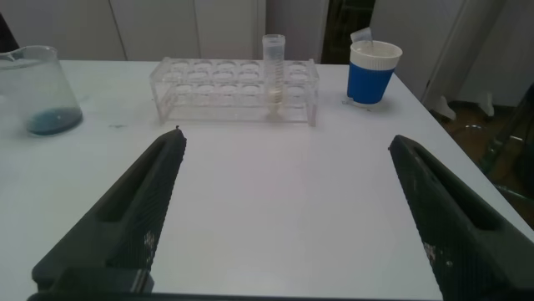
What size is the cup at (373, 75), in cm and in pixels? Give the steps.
Actual size ≈ 10.1 cm
Opposite edges: (371, 105), (377, 41)
Size in the image = √((377 − 371)² + (105 − 41)²) = 64 px
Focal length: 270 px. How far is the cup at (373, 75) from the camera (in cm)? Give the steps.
Distance from the camera = focal length × actual size / size in the image = 270 × 10.1 / 64 = 42.6 cm
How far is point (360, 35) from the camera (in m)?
0.432
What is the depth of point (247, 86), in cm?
39.6
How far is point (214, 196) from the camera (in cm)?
30.5
